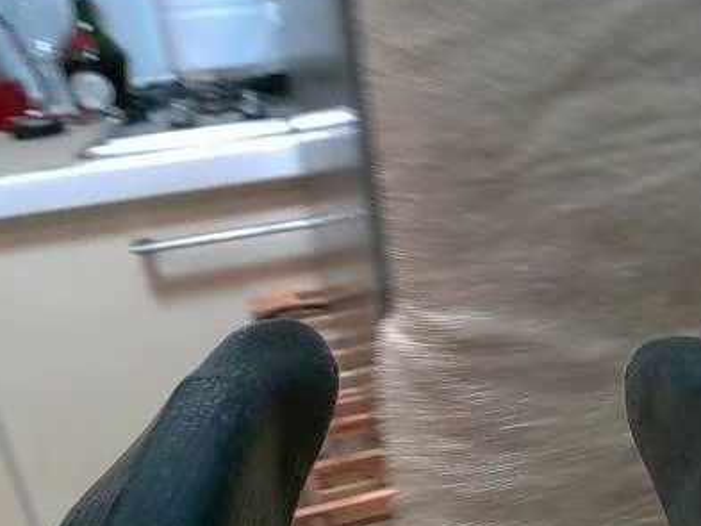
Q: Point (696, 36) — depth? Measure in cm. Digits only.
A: 24.9
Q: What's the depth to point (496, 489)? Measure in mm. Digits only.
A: 290
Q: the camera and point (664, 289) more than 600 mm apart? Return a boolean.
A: false
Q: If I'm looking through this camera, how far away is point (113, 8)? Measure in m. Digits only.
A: 1.000
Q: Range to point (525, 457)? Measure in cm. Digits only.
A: 28.8
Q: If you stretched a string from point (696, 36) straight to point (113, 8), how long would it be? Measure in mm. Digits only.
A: 905
